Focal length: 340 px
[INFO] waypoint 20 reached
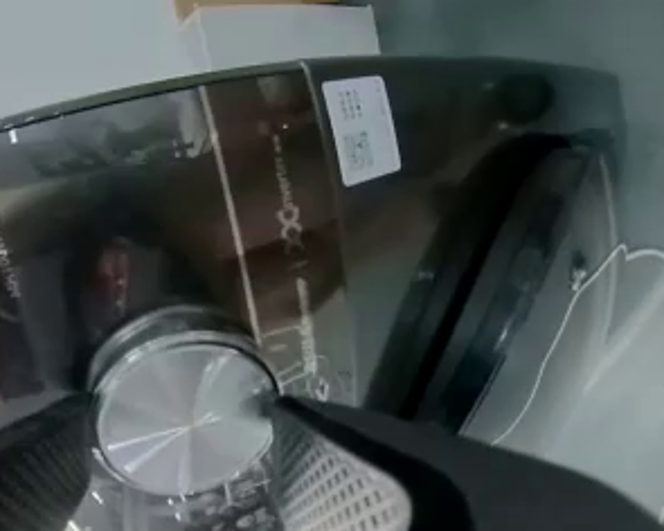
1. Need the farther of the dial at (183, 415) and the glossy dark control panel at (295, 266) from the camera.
glossy dark control panel
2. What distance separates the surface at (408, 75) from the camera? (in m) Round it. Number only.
0.15
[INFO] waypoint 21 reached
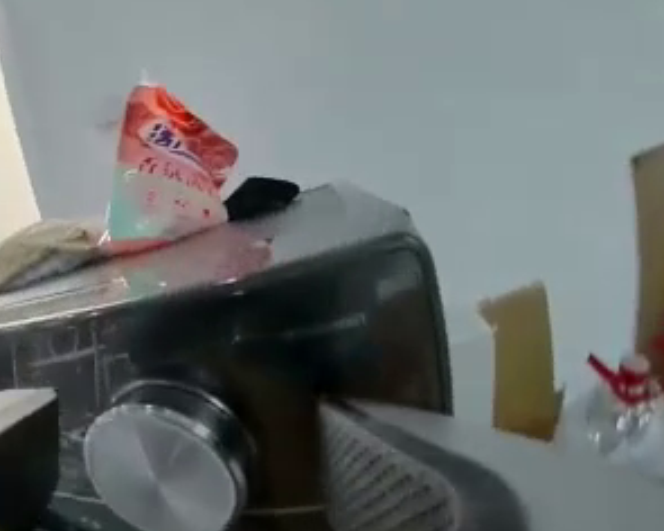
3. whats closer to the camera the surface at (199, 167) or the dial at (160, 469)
dial at (160, 469)
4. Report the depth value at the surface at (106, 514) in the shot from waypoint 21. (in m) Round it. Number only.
0.13
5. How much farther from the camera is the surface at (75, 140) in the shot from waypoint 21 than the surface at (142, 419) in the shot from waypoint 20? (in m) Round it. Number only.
0.68
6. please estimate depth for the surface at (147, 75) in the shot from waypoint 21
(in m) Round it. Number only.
0.74
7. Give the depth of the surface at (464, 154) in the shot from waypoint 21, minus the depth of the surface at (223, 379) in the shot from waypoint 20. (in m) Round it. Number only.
0.73
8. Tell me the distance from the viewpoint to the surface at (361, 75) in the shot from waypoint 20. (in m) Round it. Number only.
0.13
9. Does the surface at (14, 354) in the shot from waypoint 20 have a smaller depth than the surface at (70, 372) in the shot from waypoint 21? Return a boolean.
true
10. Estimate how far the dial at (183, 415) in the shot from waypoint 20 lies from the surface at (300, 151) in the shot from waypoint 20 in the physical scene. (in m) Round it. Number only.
0.10
